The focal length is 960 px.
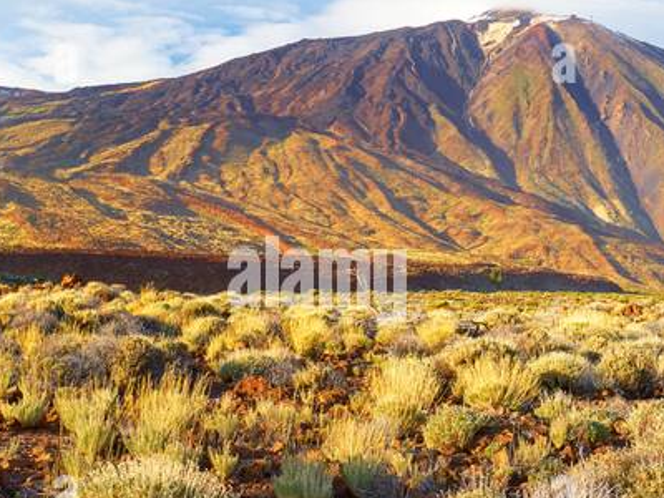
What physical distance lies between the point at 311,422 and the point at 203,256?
4834cm

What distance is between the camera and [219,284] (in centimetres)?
4430

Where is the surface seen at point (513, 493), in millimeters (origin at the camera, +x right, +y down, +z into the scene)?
(1172, 1583, 6076)

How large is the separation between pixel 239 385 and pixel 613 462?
4.16 m

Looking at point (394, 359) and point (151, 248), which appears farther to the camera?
point (151, 248)

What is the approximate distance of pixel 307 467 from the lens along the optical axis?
5.88 metres

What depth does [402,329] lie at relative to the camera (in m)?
13.9

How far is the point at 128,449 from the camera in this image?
21.8ft

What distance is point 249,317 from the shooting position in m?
14.5

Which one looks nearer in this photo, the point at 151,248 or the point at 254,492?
the point at 254,492

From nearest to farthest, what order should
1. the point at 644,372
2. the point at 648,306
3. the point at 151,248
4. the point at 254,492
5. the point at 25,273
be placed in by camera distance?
the point at 254,492 → the point at 644,372 → the point at 648,306 → the point at 25,273 → the point at 151,248

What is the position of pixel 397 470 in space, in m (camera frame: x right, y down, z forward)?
(0.43, 1.47, 6.24)

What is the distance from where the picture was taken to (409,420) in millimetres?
7936

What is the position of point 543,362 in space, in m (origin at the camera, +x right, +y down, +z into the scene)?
(2.19, 1.20, 9.93)

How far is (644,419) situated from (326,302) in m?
13.4

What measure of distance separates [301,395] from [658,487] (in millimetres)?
4062

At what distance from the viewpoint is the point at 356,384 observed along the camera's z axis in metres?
9.91

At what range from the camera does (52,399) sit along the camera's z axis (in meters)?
8.12

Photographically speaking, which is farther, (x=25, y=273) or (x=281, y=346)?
(x=25, y=273)

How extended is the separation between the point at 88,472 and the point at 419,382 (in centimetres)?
386

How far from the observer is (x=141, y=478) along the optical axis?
15.4 feet

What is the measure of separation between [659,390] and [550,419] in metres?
2.44

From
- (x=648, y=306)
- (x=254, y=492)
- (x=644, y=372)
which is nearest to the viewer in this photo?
(x=254, y=492)
